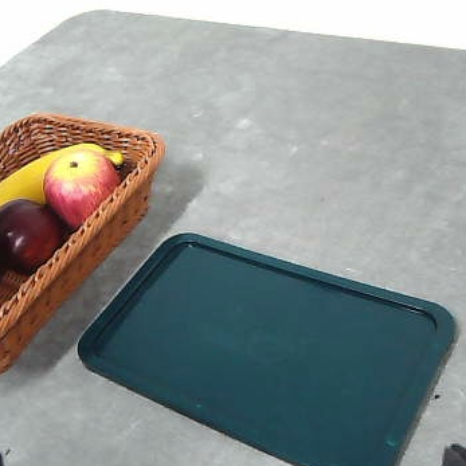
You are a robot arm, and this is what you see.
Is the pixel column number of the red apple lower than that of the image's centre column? Yes.
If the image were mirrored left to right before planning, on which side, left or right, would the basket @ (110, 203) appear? Right.
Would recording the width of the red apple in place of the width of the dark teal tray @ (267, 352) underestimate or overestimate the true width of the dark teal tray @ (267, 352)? Underestimate.
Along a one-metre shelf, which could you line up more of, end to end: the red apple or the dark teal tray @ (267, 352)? The red apple.
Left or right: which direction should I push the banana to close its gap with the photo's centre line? Right.
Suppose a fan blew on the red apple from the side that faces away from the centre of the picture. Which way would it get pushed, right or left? Right.
